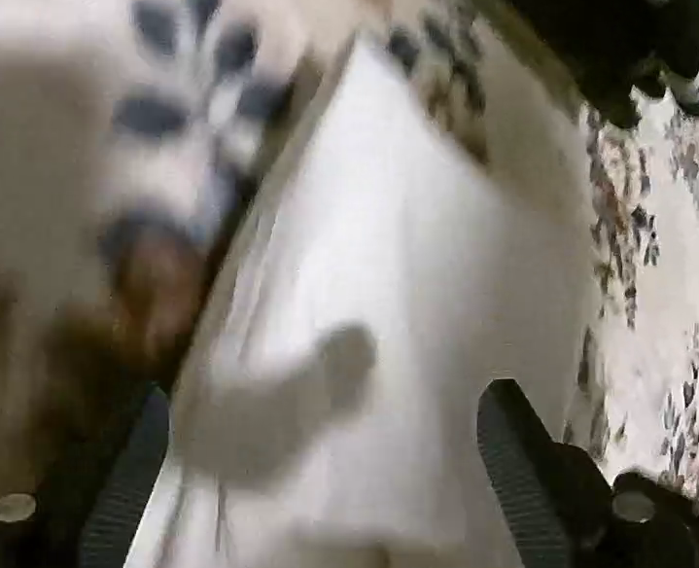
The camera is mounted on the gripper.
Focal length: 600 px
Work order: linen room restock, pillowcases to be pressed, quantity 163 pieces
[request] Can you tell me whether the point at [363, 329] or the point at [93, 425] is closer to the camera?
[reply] The point at [93, 425].
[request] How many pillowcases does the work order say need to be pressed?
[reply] 163 pieces
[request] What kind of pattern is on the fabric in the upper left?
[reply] dark blue leaves or petals
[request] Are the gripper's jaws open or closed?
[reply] open
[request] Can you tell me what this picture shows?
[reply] A gripper's two dark jaws are over a piece of plain white cloth, with pale patterned fabric on either side and a shadow falling across the cloth.
